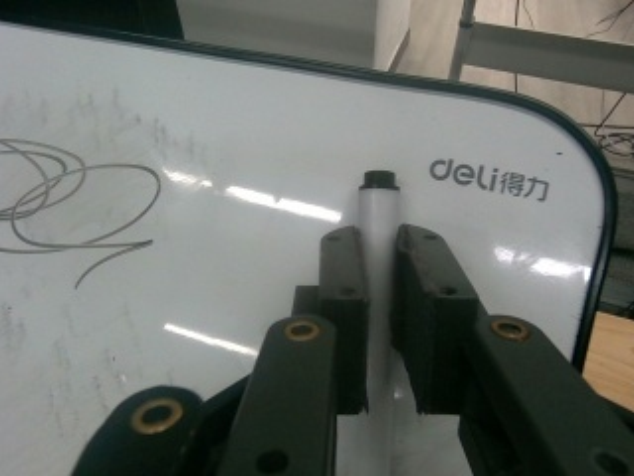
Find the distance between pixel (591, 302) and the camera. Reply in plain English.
Roughly 3.9 inches from the viewpoint.
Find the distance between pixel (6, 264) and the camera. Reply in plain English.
Roughly 5.4 inches from the viewpoint.
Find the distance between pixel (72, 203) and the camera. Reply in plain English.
Roughly 5.3 inches from the viewpoint.
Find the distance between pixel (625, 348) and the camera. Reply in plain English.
Roughly 12.7 inches from the viewpoint.
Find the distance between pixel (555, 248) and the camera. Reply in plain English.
Roughly 4.0 inches from the viewpoint.
